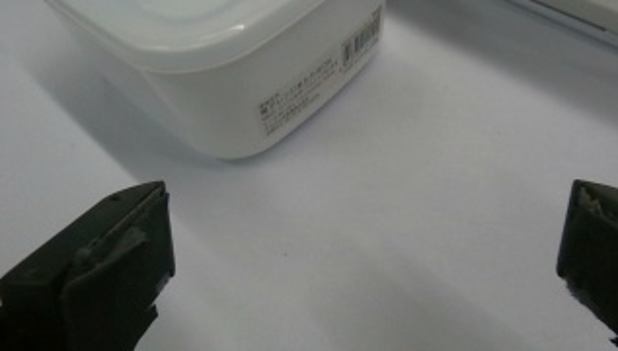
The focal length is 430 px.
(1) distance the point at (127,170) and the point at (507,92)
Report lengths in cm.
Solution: 16.3 cm
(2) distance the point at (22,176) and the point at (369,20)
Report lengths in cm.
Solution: 15.6 cm
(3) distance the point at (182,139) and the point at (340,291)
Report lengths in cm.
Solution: 9.3 cm
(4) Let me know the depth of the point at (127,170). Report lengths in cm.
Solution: 17.7 cm
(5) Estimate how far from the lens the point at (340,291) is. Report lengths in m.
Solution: 0.141 m
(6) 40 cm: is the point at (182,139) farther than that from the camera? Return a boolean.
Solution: False
